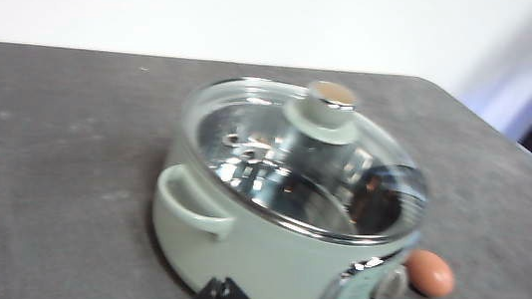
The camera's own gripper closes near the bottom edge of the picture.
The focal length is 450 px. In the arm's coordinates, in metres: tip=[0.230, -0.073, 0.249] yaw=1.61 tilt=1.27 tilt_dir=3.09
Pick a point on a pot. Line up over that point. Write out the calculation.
Pot: at (273, 251)
Going straight down, the gripper lands: below the picture
Gap right in the picture ≈ 0.074 m
Gap up in the picture ≈ 0.157 m
Picture right, in the arm's axes = (cos(yaw), sin(yaw)) = (cos(1.61), sin(1.61)) = (-0.039, 0.999)
Picture up, in the arm's axes = (-sin(yaw), cos(yaw)) = (-0.999, -0.039)
Move = gap right × picture right + gap up × picture up = 0.074 × (-0.039, 0.999) + 0.157 × (-0.999, -0.039) = (-0.160, 0.068) m
Target = tip + move = (0.230, -0.073) + (-0.160, 0.068) = (0.070, -0.005) m
Distance to move = √((-0.160)² + 0.068²) = 0.174 m
Lined up before moving (within 0.02 m)? 0.174 ≥ 0.02, so no
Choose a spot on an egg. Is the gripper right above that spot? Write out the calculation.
Egg: at (432, 274)
Going straight down, the gripper lands: below the picture
Gap right in the picture ≈ 0.298 m
Gap up in the picture ≈ 0.257 m
Picture right, in the arm's axes = (cos(yaw), sin(yaw)) = (cos(1.61), sin(1.61)) = (-0.039, 0.999)
Picture up, in the arm's axes = (-sin(yaw), cos(yaw)) = (-0.999, -0.039)
Move = gap right × picture right + gap up × picture up = 0.298 × (-0.039, 0.999) + 0.257 × (-0.999, -0.039) = (-0.268, 0.288) m
Target = tip + move = (0.230, -0.073) + (-0.268, 0.288) = (-0.038, 0.215) m
Distance to move = √((-0.268)² + 0.288²) = 0.393 m
Lined up (within 0.02 m)? 0.393 ≥ 0.02, so no
